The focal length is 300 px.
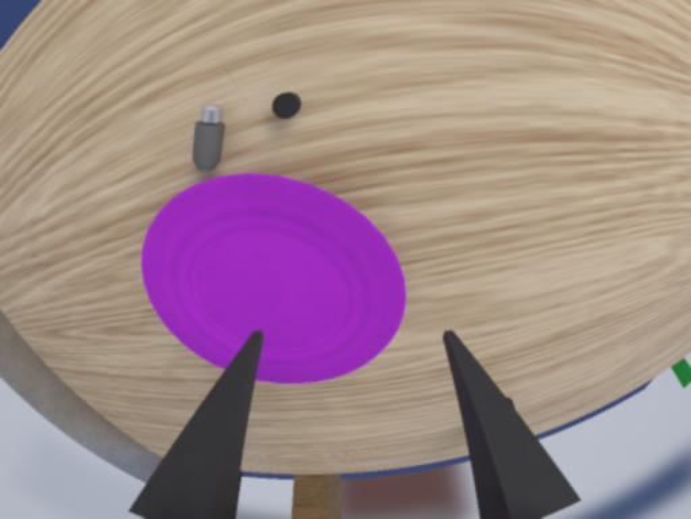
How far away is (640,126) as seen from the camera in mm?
175

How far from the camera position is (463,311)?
0.306 metres

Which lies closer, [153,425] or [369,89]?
[369,89]

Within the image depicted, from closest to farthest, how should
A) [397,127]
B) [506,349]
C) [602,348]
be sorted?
[397,127]
[506,349]
[602,348]

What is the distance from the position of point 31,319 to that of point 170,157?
0.522 metres

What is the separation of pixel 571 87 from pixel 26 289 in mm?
764

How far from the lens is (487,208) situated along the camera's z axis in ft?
0.774

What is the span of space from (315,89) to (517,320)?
33.3cm

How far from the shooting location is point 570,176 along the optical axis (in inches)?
8.44

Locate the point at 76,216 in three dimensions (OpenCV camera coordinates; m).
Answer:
(-0.293, -0.046, 0.228)

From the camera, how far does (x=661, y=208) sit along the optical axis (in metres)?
0.225

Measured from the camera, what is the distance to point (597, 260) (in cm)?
27.0

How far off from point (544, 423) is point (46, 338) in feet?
3.809

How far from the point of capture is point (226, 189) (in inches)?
8.18

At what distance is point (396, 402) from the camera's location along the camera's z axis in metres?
0.417

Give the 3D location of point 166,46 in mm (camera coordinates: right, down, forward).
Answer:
(-133, -158, 153)

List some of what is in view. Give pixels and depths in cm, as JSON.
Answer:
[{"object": "plug", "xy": [208, 138], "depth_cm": 17.9}, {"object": "cap", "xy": [286, 104], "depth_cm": 17.5}, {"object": "plate", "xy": [273, 276], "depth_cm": 27.0}]

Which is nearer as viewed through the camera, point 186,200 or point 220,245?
point 186,200
